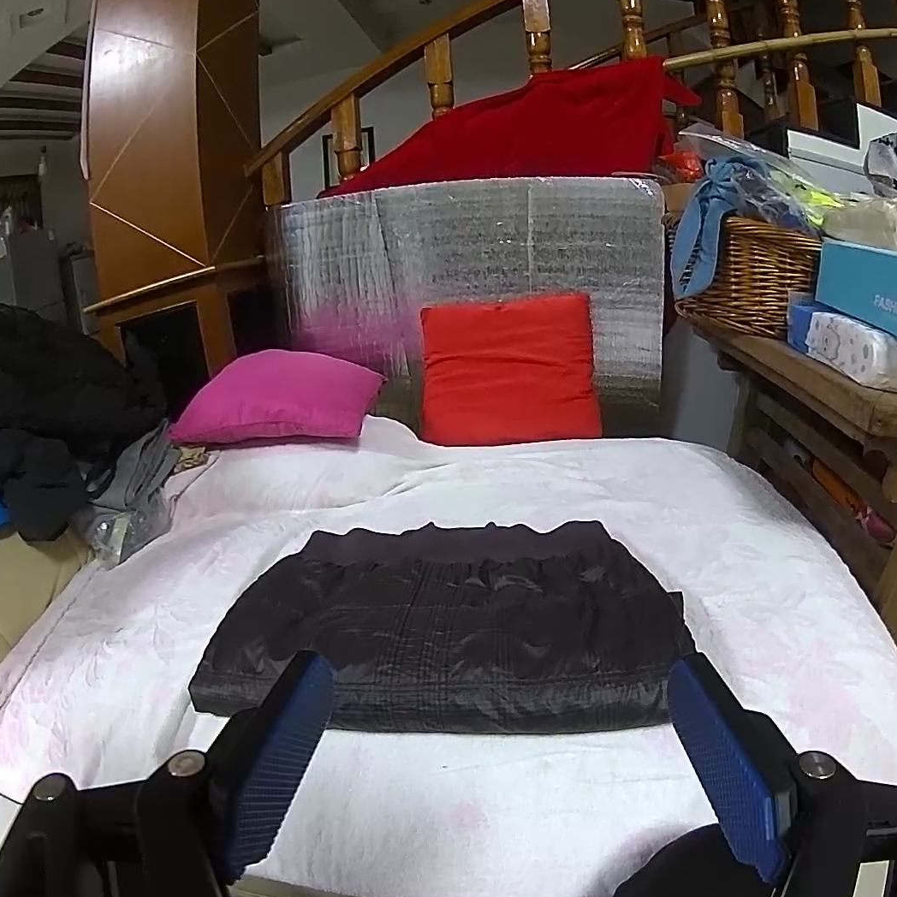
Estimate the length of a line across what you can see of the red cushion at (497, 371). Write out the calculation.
True size: about 38.7 cm
Opposite edges: (423, 377), (593, 365)
Size in the image = sqrt((593 - 423)^2 + (377 - 365)^2) = 170 px
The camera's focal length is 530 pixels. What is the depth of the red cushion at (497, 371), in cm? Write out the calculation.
Depth = focal length * true size / size in the image = 530 * 38.7 / 170 = 120.7 cm
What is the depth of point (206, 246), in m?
0.968
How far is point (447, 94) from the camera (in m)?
1.016
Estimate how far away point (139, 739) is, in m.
0.436
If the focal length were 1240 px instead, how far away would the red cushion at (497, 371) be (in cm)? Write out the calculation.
Depth = focal length * true size / size in the image = 1240 * 38.7 / 170 = 282.3 cm
